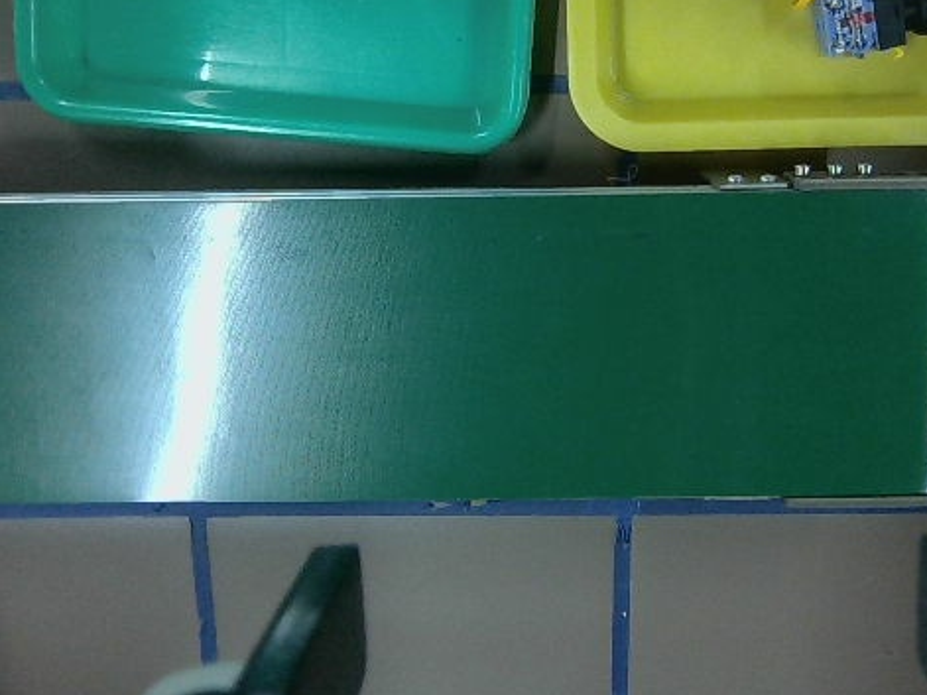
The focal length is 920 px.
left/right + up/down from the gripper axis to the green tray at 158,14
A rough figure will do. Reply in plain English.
The in-plane displacement from the gripper axis to the green tray at 158,14 amounts to 22 centimetres to the left and 13 centimetres up.
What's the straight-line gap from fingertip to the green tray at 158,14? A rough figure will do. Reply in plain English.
From the end effector fingertips to the green tray at 158,14 it is 41 centimetres.
